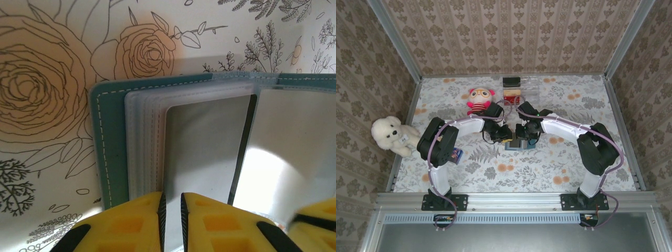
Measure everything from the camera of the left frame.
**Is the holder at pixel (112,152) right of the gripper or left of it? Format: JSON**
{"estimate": "left"}

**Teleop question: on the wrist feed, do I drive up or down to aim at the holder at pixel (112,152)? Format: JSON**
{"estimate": "up"}

